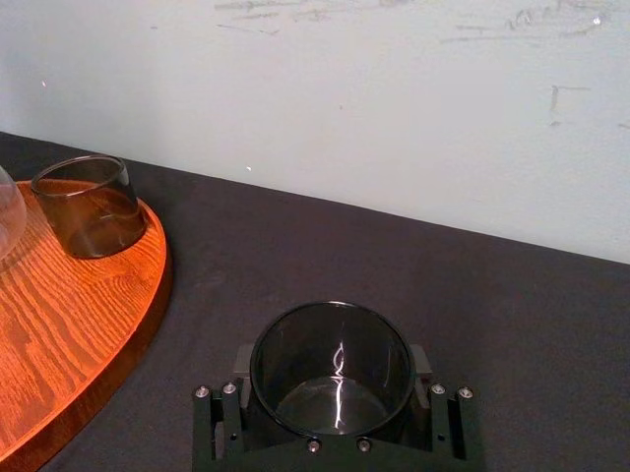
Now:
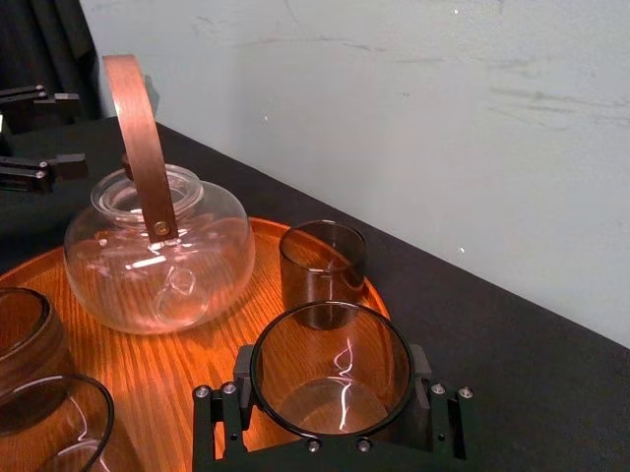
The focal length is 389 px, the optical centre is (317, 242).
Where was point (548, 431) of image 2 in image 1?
[300, 281]
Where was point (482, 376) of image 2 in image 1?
[252, 257]
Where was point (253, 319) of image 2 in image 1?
[32, 270]
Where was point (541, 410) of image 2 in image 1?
[298, 268]
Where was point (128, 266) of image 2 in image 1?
out of view
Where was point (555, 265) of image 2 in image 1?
[313, 157]
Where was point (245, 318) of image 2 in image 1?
[22, 271]
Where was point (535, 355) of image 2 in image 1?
[302, 232]
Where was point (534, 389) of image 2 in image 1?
[294, 256]
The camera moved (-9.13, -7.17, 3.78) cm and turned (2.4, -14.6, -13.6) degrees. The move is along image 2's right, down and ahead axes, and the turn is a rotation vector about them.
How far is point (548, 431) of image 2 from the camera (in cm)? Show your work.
In image 1: (300, 281)
Lens distortion: small
Corrected for the turn = (300, 281) rotated by (-2.4, 14.6, 13.6) degrees = (389, 305)
Shift in x = 389 - 548 = -159 px
Pixels from centre = 389 - 317 = 72 px
Depth = (focal length · move right - pixels from centre · move ahead) / shift = (389 · (-9.13) - 72 · 3.78) / (-159) = (-3551.57 - 272.16) / (-159) = -3823.73 / (-159) = 24.0 cm
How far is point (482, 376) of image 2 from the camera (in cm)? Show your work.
In image 1: (252, 257)
Lens distortion: small
Corrected for the turn = (252, 257) rotated by (-2.4, 14.6, 13.6) degrees = (347, 269)
Shift in x = 347 - 482 = -135 px
Pixels from centre = 347 - 317 = 30 px
Depth = (focal length · move right - pixels from centre · move ahead) / shift = (389 · (-9.13) - 30 · 3.78) / (-135) = (-3551.57 - 113.4) / (-135) = -3664.97 / (-135) = 27.1 cm
